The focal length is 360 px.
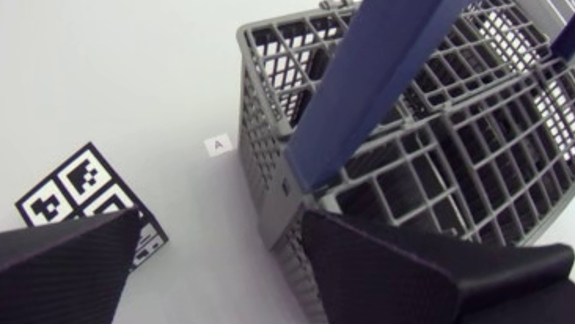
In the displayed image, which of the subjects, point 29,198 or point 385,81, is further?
point 29,198

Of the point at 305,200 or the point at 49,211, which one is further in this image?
the point at 49,211

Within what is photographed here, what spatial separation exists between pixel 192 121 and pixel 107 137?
0.067m

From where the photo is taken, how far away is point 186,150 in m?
0.253

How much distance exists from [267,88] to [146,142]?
147mm

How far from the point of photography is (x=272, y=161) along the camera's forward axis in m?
0.155

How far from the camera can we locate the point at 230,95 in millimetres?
278

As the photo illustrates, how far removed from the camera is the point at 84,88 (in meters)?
0.259

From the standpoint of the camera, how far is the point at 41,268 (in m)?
0.049

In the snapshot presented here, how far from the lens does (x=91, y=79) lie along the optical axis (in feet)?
0.864

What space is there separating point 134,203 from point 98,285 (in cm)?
10.5

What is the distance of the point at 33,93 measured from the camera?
24.7cm

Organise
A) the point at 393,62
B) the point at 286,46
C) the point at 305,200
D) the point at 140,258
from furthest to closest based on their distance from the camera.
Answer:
the point at 140,258 → the point at 286,46 → the point at 305,200 → the point at 393,62

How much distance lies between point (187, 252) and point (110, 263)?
0.492ft

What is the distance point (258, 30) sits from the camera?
0.151 metres

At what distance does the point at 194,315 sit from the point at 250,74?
0.504 feet

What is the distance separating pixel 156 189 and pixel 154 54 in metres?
0.126

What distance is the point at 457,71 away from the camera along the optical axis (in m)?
0.176

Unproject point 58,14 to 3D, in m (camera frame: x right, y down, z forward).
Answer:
(-0.231, -0.150, 0.288)

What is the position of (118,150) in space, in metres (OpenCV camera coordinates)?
(-0.124, -0.007, 0.243)

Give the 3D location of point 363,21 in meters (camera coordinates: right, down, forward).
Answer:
(0.018, -0.031, 0.074)

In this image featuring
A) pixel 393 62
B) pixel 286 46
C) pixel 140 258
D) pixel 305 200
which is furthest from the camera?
pixel 140 258

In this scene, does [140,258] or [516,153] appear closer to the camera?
[516,153]
